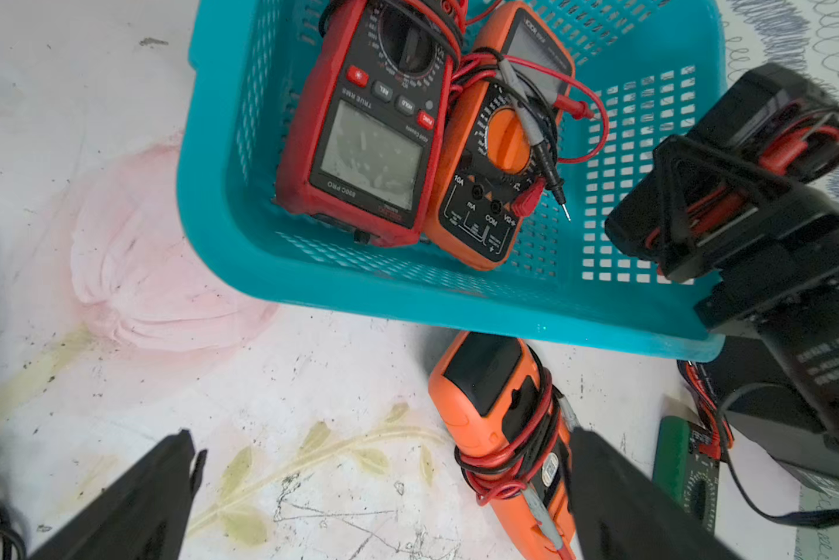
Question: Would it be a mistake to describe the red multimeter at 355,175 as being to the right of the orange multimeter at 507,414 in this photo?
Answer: yes

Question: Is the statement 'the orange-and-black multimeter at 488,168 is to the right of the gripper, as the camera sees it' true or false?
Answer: true

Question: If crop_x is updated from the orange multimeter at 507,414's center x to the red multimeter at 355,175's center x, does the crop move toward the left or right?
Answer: left

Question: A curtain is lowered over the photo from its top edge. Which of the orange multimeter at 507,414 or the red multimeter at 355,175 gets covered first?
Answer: the red multimeter

